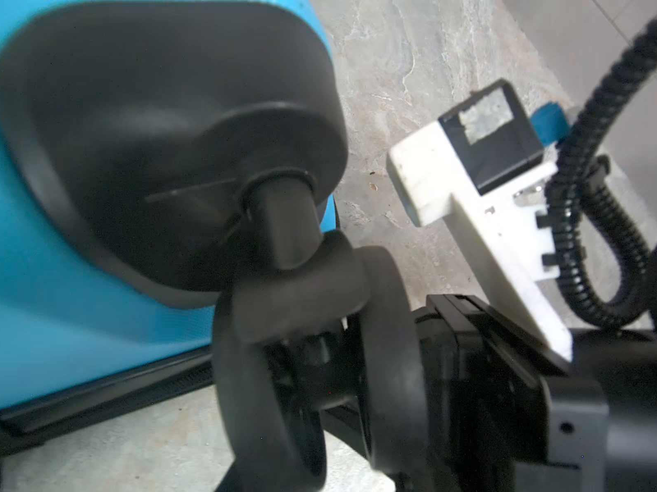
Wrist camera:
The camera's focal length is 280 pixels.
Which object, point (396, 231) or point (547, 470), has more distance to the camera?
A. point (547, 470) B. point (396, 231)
B
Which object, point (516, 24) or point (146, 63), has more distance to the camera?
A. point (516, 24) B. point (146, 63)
A
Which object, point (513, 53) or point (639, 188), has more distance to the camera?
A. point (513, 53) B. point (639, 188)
A
